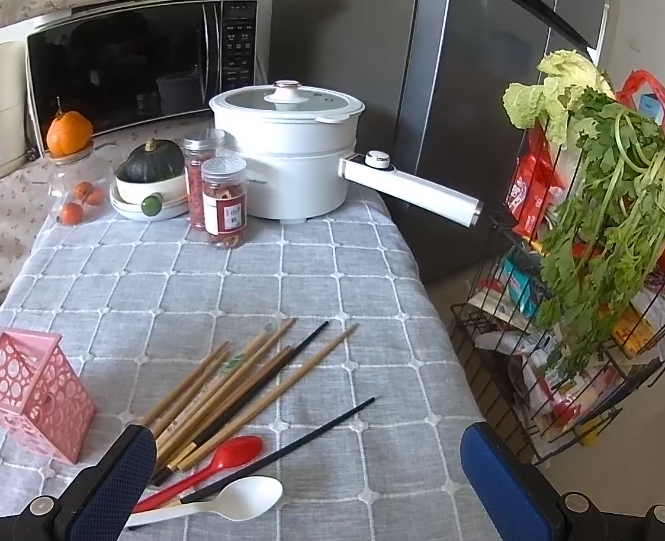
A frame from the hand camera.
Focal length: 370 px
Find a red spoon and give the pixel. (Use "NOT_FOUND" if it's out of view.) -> x=214, y=466
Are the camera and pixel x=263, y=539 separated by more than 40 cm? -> No
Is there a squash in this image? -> Yes
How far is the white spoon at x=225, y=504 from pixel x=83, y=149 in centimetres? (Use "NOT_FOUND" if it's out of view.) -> 55.6 cm
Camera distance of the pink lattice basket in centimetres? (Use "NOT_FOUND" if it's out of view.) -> 18.5 cm
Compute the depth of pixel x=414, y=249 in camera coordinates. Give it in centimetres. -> 80.8 cm
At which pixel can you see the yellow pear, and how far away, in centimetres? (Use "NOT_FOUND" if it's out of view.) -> NOT_FOUND
